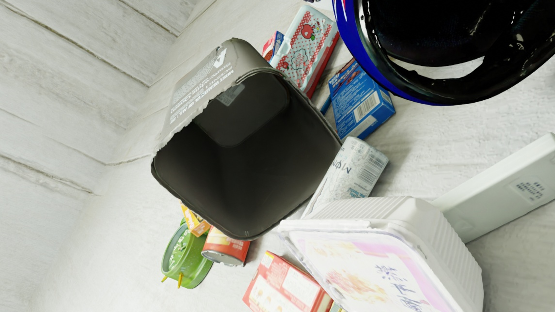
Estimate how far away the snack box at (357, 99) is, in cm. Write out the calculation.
Endpoints: (330, 78), (376, 129)
True size: about 10.0 cm
Size in the image = sqrt((376 - 330)^2 + (129 - 78)^2) = 69 px
Focal length: about 440 px
Depth = focal length * true size / size in the image = 440 * 10.0 / 69 = 63.8 cm
